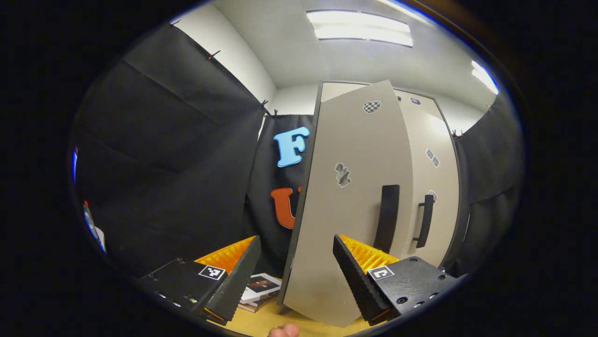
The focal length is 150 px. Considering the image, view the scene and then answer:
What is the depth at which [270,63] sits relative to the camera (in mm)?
1263

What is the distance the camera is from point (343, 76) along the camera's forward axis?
1.411 meters

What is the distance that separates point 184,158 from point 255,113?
611mm

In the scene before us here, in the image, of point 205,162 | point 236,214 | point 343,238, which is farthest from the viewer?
point 236,214

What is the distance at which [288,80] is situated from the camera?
1.545 meters

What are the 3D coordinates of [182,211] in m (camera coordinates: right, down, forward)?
(-0.494, 0.199, 0.473)

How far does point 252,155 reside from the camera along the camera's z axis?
3.017 feet

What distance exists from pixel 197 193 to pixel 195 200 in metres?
0.036

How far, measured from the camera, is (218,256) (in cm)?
8.9

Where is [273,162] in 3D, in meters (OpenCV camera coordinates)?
(-0.149, -0.053, 0.870)

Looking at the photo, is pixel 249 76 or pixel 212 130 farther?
pixel 249 76

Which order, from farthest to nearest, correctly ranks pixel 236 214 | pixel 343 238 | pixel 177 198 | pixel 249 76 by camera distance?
pixel 249 76 → pixel 236 214 → pixel 177 198 → pixel 343 238

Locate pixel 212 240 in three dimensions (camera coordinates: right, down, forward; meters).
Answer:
(-0.442, 0.411, 0.601)

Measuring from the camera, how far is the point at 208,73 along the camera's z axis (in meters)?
0.483

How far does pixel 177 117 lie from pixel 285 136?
63.2cm

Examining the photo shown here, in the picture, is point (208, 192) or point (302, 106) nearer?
point (208, 192)

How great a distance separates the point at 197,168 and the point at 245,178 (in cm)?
32.8

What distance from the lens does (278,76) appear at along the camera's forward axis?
1469mm

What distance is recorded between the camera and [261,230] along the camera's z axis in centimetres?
77.0

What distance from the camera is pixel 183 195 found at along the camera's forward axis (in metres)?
0.491

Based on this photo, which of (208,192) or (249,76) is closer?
(208,192)

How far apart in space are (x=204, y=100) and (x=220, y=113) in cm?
12.8

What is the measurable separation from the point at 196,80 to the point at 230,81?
24.3cm
